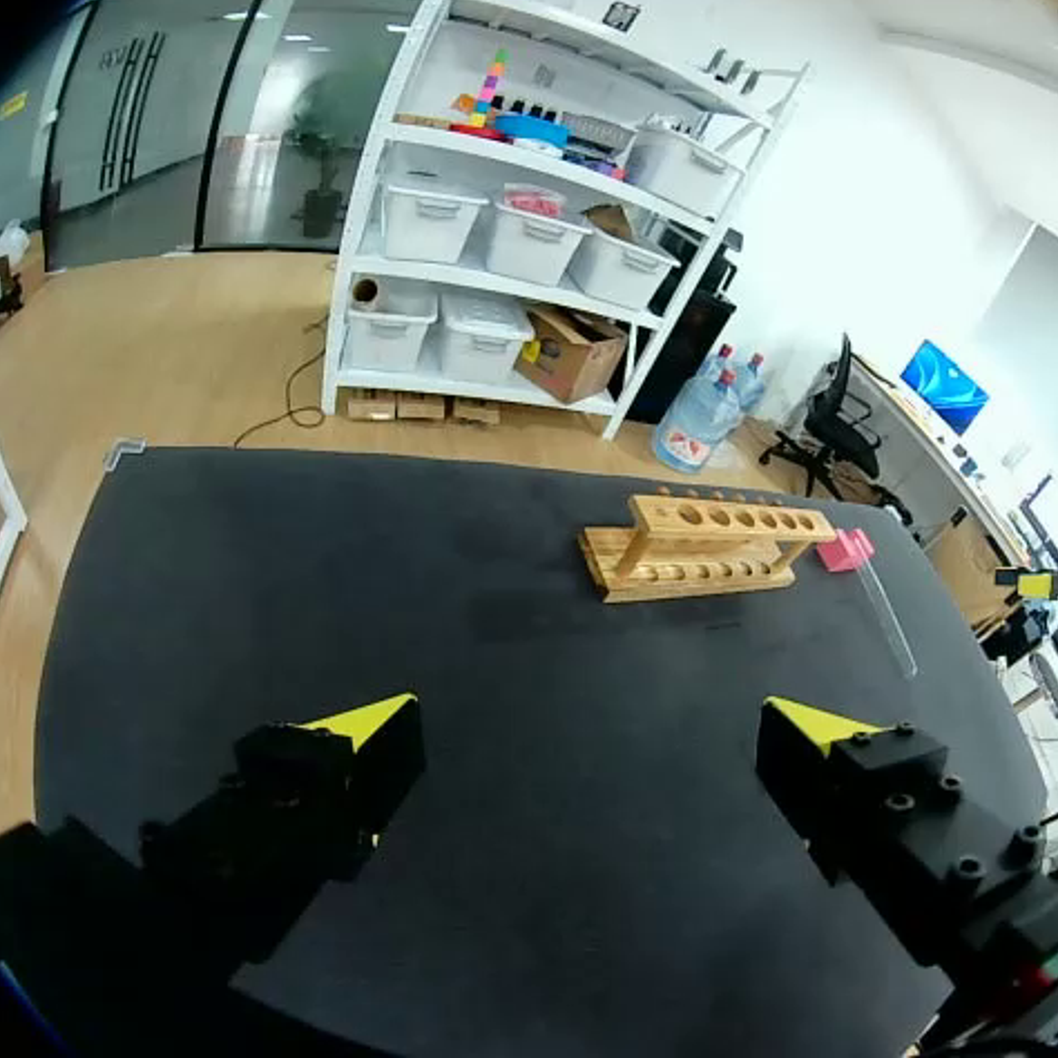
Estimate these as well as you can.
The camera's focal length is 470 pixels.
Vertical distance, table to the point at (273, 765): 18 cm.
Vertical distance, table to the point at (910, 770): 23 cm.
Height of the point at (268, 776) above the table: 18 cm.
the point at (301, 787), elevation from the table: 18 cm.
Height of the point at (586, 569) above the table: 0 cm.
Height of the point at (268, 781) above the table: 18 cm.
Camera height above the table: 27 cm.
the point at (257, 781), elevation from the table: 18 cm.
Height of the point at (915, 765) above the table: 23 cm.
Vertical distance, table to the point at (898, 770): 23 cm.
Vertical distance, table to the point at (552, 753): 0 cm.
